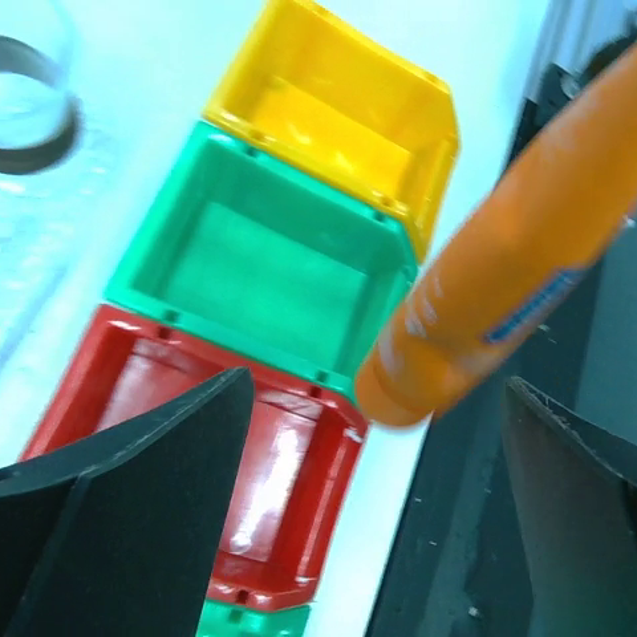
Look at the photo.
* **the green bin near (251, 255) distance from lens:** 38.1 centimetres.
* **the orange tube L-R distance from jaws:** Right: 3.1 centimetres.
* **lens-to-orange tube distance:** 8.0 centimetres.
* **side shift to align with the green bin near (251, 255):** Left: 10.0 centimetres.
